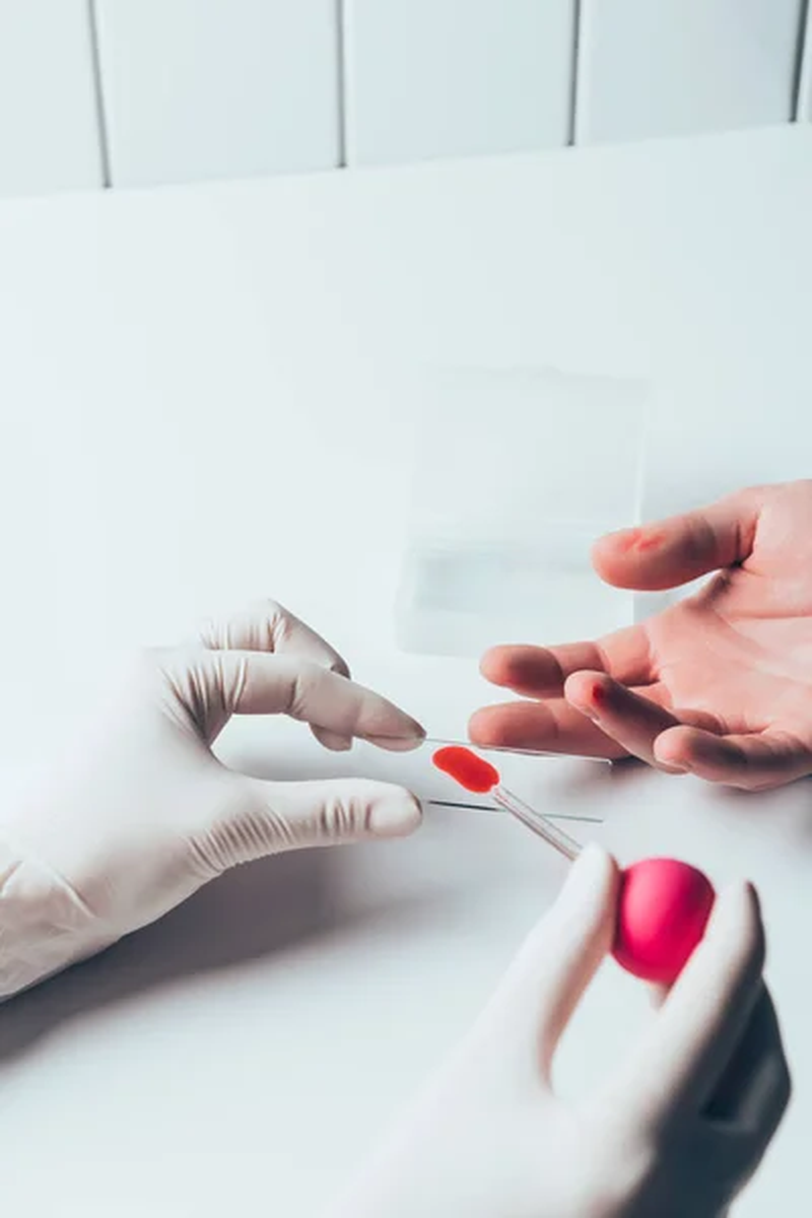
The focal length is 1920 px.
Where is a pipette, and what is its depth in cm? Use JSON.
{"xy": [644, 884], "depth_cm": 56.6}
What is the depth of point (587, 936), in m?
0.555
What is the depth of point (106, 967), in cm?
70.2
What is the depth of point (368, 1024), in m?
0.672
